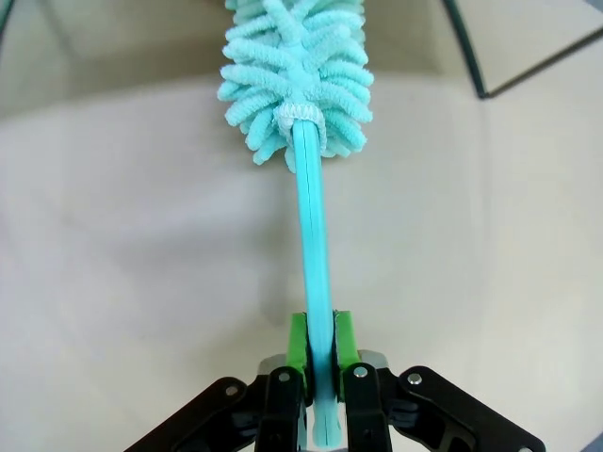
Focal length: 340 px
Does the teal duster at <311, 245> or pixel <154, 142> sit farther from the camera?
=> pixel <154, 142>
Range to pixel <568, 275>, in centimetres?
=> 25.1
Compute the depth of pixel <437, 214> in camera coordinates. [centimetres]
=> 22.2
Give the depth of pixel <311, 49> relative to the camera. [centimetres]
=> 13.1
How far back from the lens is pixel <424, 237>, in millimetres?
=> 219
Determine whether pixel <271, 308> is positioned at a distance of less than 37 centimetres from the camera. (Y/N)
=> Y
